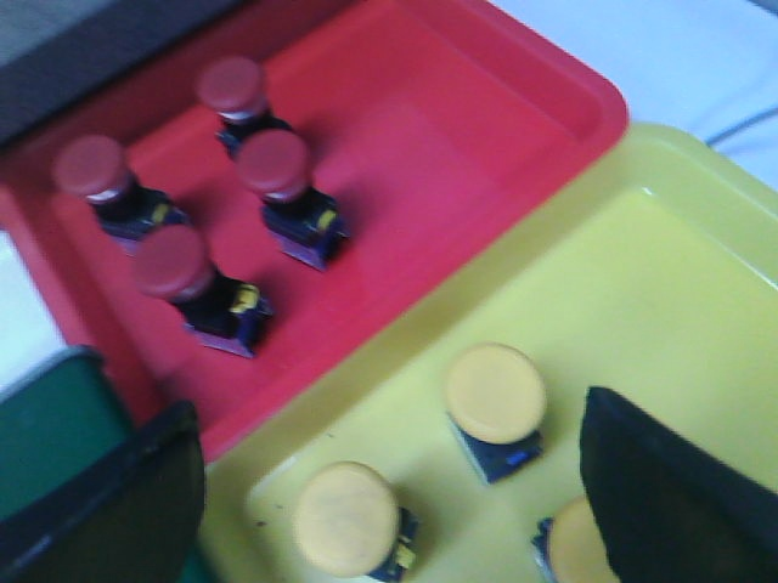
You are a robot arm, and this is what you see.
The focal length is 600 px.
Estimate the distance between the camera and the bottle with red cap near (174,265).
26.9 cm
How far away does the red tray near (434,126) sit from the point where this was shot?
38.8 cm
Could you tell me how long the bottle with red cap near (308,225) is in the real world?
7.9 cm
